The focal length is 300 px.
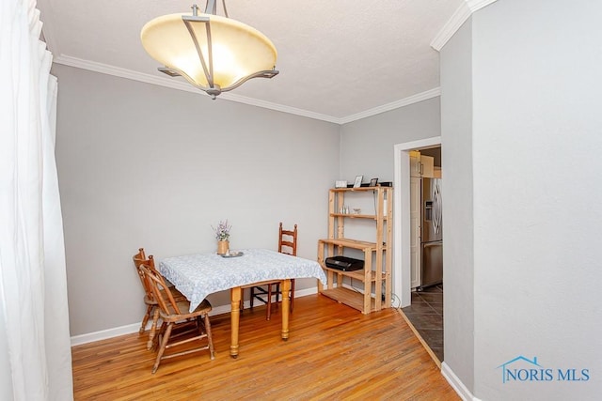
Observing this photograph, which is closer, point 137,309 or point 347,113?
point 137,309

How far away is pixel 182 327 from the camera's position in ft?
9.95

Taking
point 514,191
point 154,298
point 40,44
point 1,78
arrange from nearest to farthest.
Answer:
point 1,78 → point 40,44 → point 514,191 → point 154,298

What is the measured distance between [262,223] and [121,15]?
2.57 meters

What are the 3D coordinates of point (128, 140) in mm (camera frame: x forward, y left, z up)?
(3055, 1752, 611)

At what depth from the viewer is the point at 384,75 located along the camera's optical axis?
3094 millimetres

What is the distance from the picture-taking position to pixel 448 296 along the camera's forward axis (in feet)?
7.50

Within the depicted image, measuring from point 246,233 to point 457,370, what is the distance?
8.51 ft

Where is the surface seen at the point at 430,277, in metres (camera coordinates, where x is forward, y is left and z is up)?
(4.80, -2.06, -1.23)

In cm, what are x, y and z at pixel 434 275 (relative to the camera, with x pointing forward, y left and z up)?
(486, -215, -122)

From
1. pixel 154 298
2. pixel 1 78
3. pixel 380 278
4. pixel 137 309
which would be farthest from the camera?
pixel 380 278

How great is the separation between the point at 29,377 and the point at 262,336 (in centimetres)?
216

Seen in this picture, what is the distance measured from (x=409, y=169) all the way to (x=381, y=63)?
5.57ft

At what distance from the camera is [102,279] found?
293cm

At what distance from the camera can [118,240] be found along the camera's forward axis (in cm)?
300

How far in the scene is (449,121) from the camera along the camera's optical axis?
225 cm

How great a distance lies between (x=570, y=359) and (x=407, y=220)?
249cm

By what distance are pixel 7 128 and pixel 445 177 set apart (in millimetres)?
2456

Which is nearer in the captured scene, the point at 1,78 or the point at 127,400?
the point at 1,78

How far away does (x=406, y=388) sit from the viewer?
219cm

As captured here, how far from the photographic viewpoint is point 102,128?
2.92 m

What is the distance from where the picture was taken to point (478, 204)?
190cm

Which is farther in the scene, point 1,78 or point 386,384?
point 386,384
